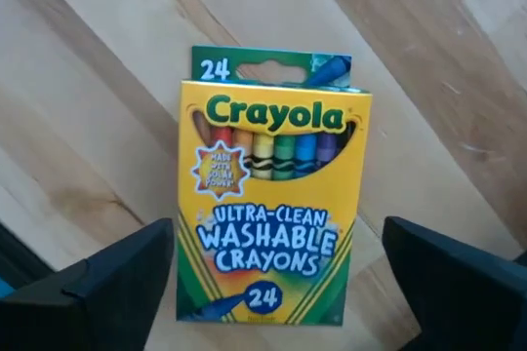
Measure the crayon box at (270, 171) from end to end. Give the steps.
Actual span ≈ 11.7 cm
Edge pixels: (262, 323), (278, 51)
Apparent span = √((278 − 262)² + (323 − 51)²) = 272 px
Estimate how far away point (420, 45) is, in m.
0.145
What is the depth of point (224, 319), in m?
0.128
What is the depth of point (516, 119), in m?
0.154
